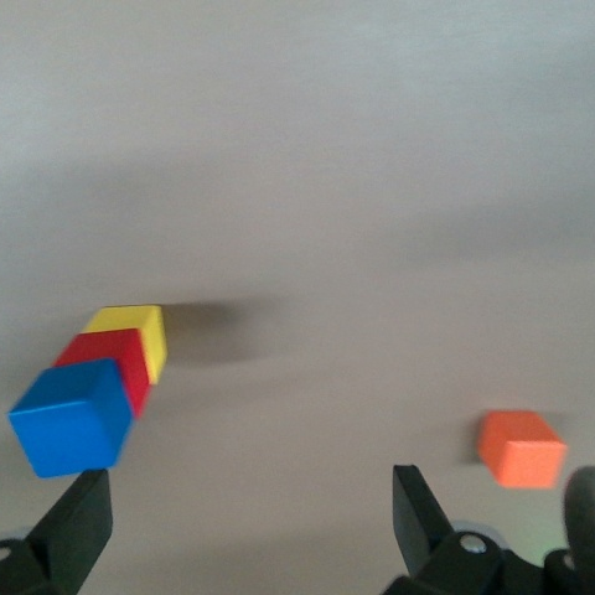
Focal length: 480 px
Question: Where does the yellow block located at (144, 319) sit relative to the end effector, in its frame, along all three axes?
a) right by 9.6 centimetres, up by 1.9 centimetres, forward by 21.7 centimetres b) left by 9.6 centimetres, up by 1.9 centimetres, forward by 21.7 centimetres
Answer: b

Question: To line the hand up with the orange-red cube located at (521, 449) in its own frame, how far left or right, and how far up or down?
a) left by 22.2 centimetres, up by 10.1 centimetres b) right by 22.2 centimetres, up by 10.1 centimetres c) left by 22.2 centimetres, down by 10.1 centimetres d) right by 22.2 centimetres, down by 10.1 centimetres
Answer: d

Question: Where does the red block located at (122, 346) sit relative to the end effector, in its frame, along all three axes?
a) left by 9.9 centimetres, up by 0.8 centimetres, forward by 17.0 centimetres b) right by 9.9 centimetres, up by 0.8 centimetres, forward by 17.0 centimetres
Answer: a

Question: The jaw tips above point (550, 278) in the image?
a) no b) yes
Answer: a

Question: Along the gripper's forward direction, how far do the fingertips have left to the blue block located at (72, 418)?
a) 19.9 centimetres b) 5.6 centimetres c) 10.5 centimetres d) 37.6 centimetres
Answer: c

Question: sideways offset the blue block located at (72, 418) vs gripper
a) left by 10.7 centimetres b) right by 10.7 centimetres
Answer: a

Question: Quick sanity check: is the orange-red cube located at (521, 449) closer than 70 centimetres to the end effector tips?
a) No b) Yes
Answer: b

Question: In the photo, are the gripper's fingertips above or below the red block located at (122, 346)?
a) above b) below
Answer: b

